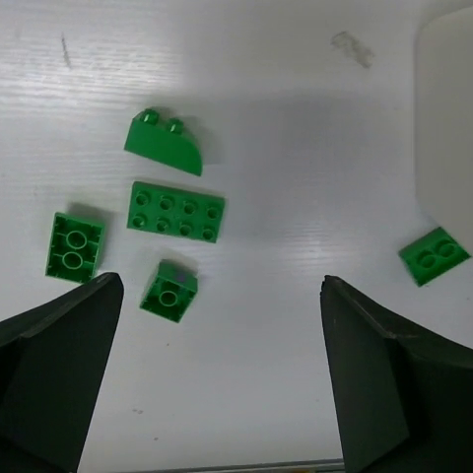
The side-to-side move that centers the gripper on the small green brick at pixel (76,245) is 3.8 in to the left.
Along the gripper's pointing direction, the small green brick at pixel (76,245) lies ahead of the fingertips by 3.0 in.
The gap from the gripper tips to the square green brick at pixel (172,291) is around 5.2 in.
